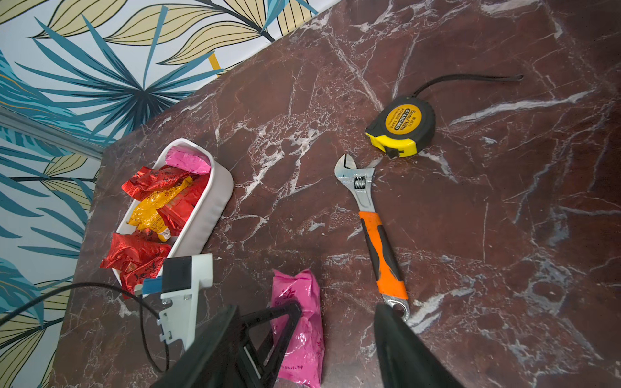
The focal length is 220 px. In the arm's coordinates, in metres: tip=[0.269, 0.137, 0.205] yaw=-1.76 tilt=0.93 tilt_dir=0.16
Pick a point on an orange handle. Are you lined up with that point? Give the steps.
Orange handle: at (391, 285)
Where the gripper would land if lowered vertically: (374, 299)
Error right in the image ~ 0.022 m
Error up in the image ~ 0.014 m
Image right, in the arm's axes = (cos(yaw), sin(yaw)) = (cos(-1.76), sin(-1.76)) = (-0.188, -0.982)
Image up, in the arm's axes = (-sin(yaw), cos(yaw)) = (0.982, -0.188)
Move = error right * image right + error up * image up = 0.022 * (-0.188, -0.982) + 0.014 * (0.982, -0.188) = (0.010, -0.024) m
Goal = tip + move = (0.269, 0.137) + (0.010, -0.024) = (0.279, 0.113) m
Length of the move = sqrt(0.010**2 + (-0.024)**2) = 0.026 m
Lined up (within 0.02 m)? 0.026 >= 0.02, so no
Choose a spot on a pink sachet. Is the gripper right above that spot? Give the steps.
Pink sachet: at (184, 159)
Where the gripper would land if lowered vertically: (374, 299)
Error right in the image ~ -0.240 m
Error up in the image ~ 0.173 m
Image right, in the arm's axes = (cos(yaw), sin(yaw)) = (cos(-1.76), sin(-1.76)) = (-0.188, -0.982)
Image up, in the arm's axes = (-sin(yaw), cos(yaw)) = (0.982, -0.188)
Move = error right * image right + error up * image up = -0.240 * (-0.188, -0.982) + 0.173 * (0.982, -0.188) = (0.215, 0.203) m
Goal = tip + move = (0.269, 0.137) + (0.215, 0.203) = (0.484, 0.340) m
Length of the move = sqrt(0.215**2 + 0.203**2) = 0.296 m
Lined up (within 0.02 m)? 0.296 >= 0.02, so no
